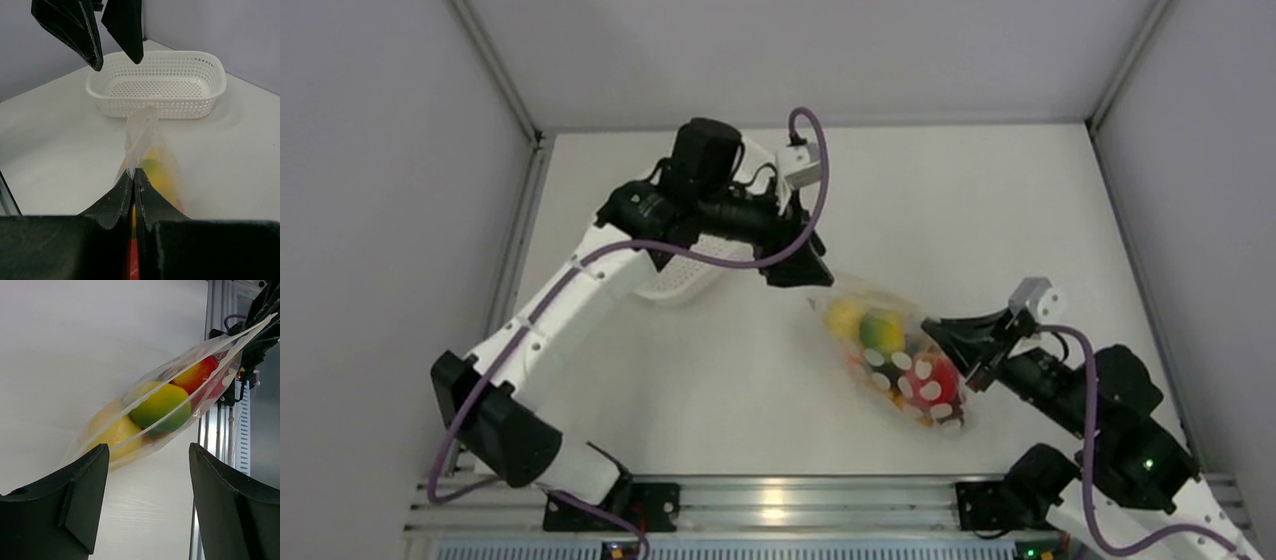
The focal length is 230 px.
Checking pixel (22, 330) against the green-yellow fruit seen at (161, 406), the one with less depth is the green-yellow fruit seen at (161, 406).
Checking pixel (222, 302) against the yellow lemon seen at (114, 435), the one with less depth is the yellow lemon seen at (114, 435).
Checking pixel (250, 335) against pixel (60, 431), the one with less depth is pixel (250, 335).
Checking pixel (158, 288) against pixel (227, 551), the one with less depth is pixel (227, 551).
The range from the camera to pixel (32, 325) is 454 millimetres.
